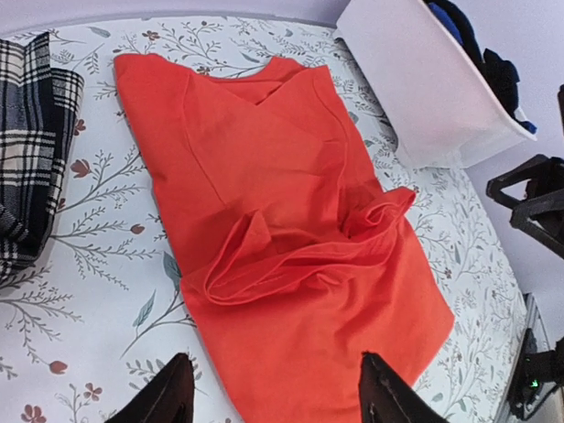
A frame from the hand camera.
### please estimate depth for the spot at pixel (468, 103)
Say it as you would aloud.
Thirty centimetres.

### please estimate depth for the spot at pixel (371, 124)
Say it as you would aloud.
Forty-two centimetres.

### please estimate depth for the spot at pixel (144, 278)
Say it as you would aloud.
Nineteen centimetres.

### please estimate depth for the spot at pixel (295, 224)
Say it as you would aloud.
Twenty-seven centimetres.

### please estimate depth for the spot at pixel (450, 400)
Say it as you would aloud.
Thirty centimetres.

